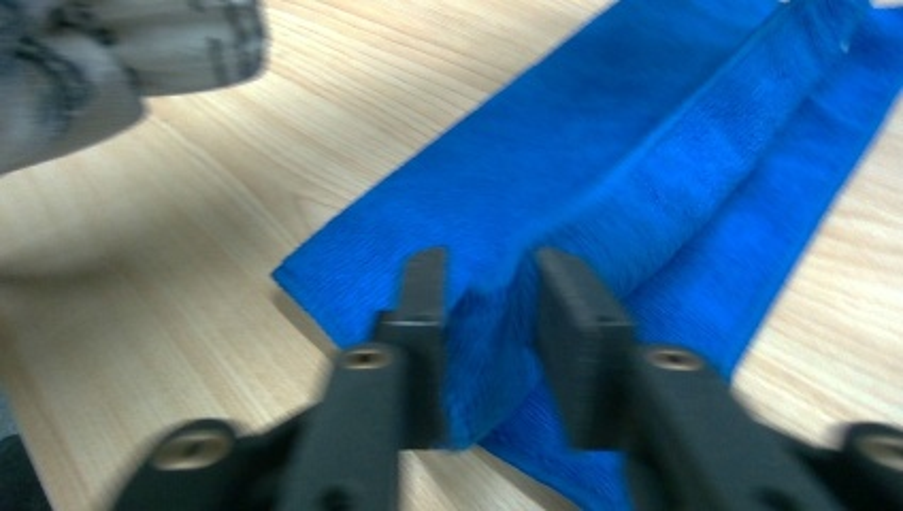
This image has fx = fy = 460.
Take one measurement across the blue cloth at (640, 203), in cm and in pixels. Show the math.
Real size ≈ 13.9 cm
Opposite edges: (500, 94), (767, 302)
Size in pixels = sqrt((767 - 500)^2 + (302 - 94)^2) = 338 px
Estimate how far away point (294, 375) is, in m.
0.16
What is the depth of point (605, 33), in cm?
24.0
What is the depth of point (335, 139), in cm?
23.3
